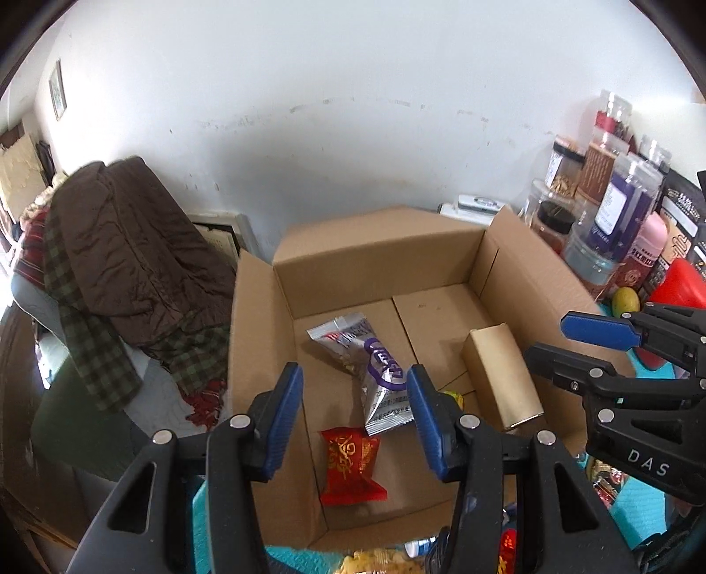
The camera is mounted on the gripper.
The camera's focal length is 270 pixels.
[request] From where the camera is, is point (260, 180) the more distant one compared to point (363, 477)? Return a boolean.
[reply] True
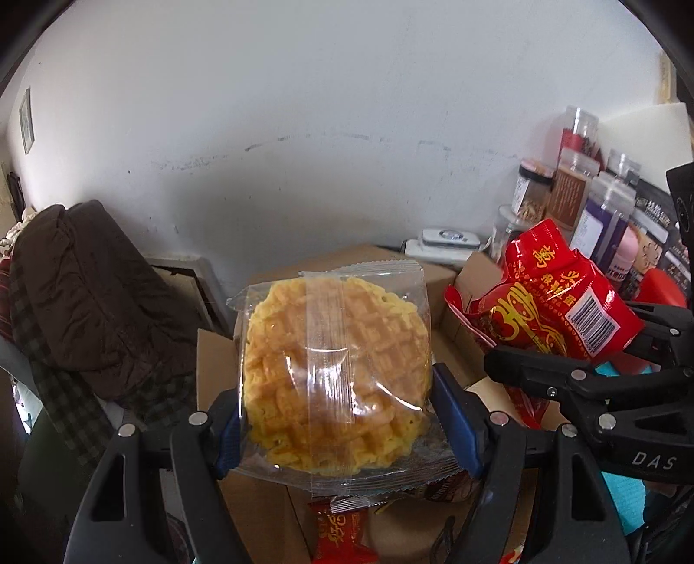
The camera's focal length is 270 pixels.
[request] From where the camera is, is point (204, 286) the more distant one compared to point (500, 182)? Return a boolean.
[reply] True
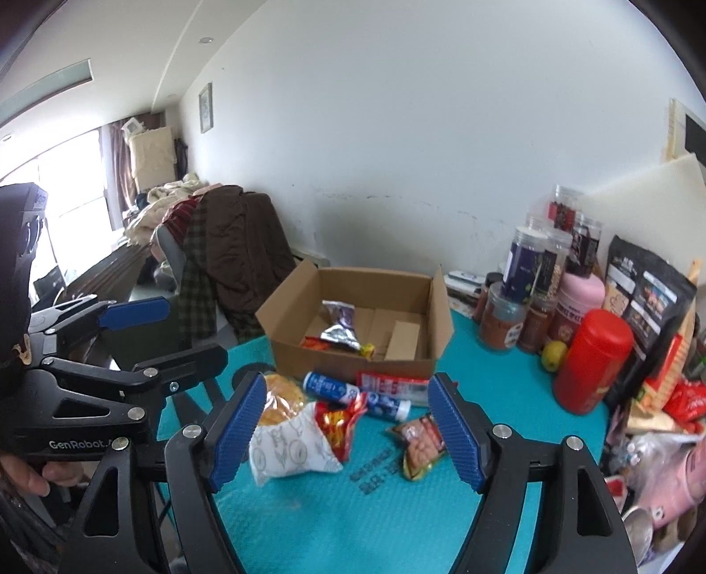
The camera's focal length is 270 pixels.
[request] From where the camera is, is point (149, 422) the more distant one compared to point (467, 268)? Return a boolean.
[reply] False
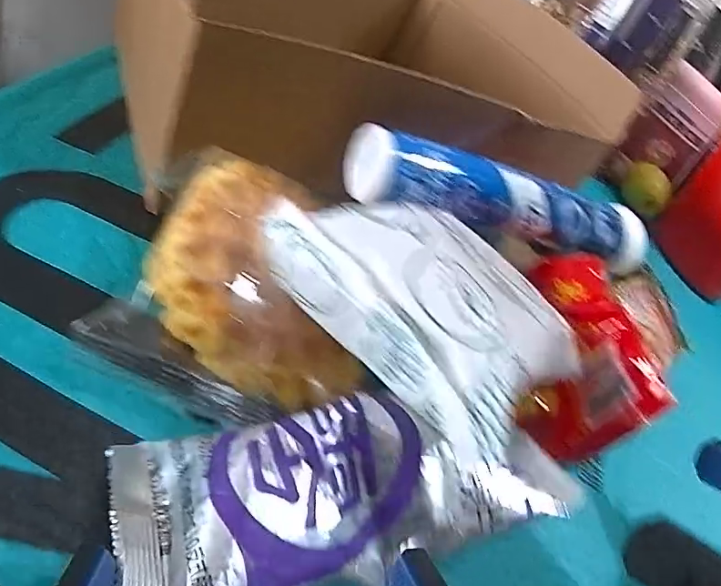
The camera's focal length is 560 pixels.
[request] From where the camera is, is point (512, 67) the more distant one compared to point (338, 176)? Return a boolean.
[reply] True
